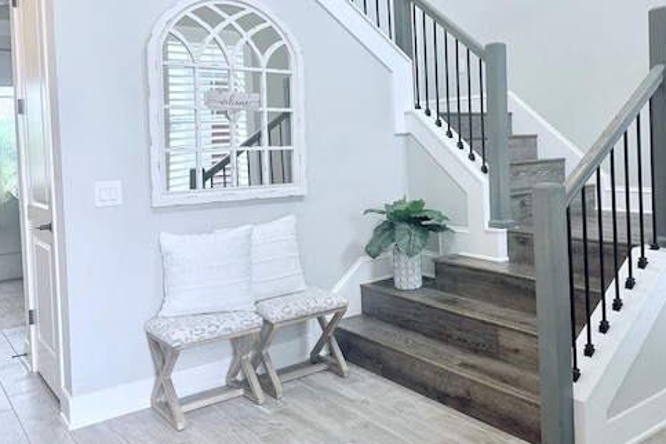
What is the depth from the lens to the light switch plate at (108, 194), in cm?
299.0
